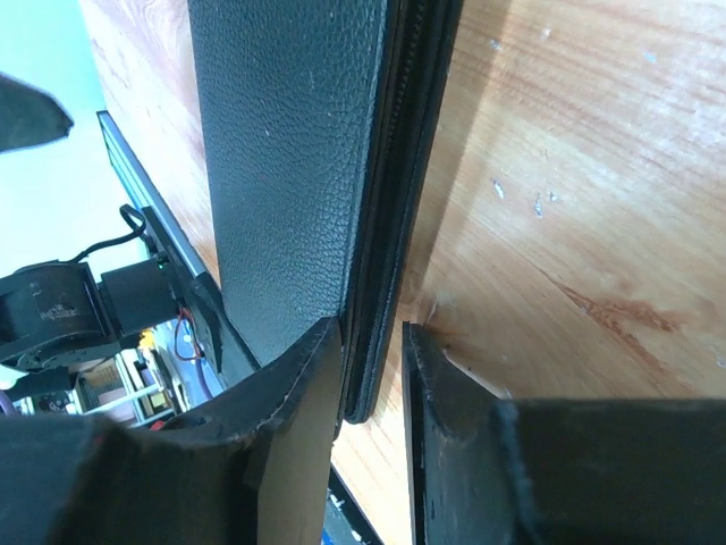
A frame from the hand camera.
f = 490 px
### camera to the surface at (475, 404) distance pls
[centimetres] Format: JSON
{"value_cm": 8.0}

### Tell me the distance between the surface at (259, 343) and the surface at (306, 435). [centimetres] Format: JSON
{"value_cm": 13.8}

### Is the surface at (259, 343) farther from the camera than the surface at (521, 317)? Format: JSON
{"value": true}

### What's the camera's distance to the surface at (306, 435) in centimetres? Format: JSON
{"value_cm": 9.3}

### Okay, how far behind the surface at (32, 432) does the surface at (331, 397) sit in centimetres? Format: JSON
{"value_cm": 9.6}

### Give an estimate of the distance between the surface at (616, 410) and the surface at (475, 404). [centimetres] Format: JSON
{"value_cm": 4.9}

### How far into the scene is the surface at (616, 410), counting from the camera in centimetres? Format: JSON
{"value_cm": 3.3}

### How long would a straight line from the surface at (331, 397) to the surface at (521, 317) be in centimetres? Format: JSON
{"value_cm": 5.4}

